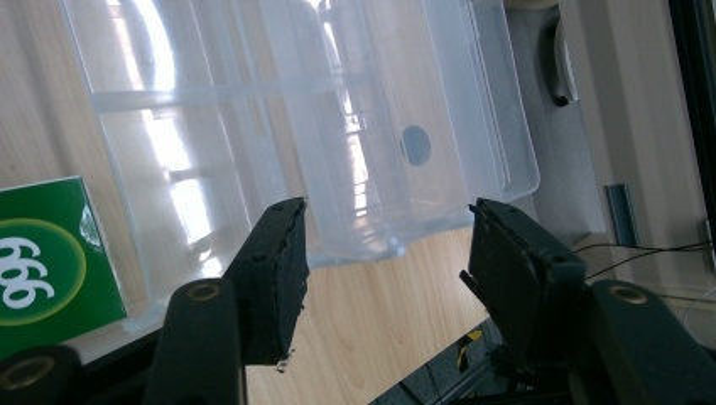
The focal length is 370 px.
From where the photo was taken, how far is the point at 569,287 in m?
0.07

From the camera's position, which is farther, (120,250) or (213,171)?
(213,171)

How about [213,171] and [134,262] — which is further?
[213,171]

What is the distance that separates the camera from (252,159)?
0.33 meters

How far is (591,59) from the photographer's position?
1139mm

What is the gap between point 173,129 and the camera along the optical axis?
299mm

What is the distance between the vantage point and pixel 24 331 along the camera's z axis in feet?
0.60

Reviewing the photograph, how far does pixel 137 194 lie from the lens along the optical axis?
0.28 meters

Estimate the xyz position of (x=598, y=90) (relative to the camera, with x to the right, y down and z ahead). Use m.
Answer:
(0.768, -0.360, 1.153)

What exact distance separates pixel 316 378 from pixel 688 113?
1231 mm

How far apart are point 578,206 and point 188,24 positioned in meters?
1.91

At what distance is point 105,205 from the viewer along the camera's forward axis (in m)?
0.27

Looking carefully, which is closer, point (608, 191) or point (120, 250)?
point (120, 250)

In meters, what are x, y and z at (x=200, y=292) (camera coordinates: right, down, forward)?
(-0.028, 0.016, 0.066)

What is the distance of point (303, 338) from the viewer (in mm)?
349

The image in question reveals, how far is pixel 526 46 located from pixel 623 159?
70.0 cm

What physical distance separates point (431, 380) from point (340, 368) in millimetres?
990
